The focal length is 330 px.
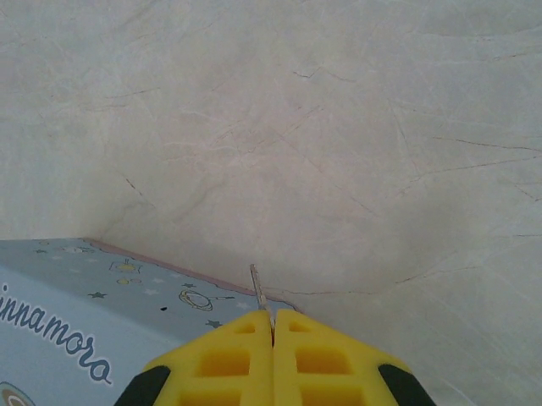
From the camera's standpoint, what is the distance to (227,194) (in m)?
0.178

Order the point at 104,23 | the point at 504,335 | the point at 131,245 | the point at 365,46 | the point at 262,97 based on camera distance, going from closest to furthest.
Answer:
1. the point at 504,335
2. the point at 365,46
3. the point at 262,97
4. the point at 131,245
5. the point at 104,23

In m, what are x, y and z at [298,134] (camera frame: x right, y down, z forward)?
(0.015, -0.035, 0.164)

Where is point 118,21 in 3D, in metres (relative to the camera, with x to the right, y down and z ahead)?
(-0.099, -0.123, 0.221)

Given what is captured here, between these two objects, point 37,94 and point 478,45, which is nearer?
point 478,45

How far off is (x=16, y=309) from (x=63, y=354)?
0.031 m

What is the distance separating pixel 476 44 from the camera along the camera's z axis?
0.134 m

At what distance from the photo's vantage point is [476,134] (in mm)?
132

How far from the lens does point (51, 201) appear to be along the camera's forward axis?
0.784 feet

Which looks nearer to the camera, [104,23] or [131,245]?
[131,245]

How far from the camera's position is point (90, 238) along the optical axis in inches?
8.45

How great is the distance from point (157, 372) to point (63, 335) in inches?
2.77

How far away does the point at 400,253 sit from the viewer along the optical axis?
0.464ft

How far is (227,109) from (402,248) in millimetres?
114

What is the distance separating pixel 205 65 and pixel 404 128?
11.5cm

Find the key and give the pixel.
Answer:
(258, 288)

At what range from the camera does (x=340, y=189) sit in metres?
0.153

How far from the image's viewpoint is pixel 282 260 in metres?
0.163
